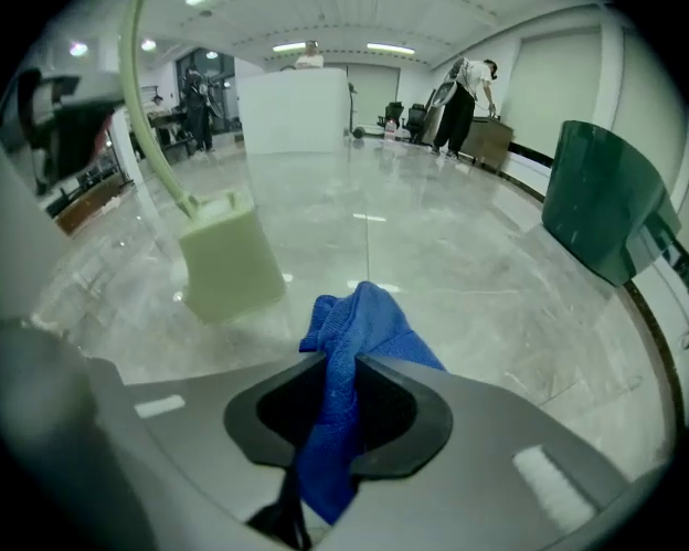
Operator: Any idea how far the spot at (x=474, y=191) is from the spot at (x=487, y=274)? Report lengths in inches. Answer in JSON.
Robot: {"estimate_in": 26.4}
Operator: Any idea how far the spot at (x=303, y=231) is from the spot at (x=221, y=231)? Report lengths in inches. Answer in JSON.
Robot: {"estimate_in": 7.1}
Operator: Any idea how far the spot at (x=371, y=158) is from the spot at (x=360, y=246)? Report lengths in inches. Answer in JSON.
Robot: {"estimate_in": 36.8}
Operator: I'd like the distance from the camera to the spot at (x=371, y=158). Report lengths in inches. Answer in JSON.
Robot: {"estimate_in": 35.3}
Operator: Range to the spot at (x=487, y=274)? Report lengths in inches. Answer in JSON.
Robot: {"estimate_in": 9.4}
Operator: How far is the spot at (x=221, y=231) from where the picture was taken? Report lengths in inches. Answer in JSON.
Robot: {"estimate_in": 4.9}
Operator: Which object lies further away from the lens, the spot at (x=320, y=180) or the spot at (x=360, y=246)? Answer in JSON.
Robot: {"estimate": "spot at (x=320, y=180)"}
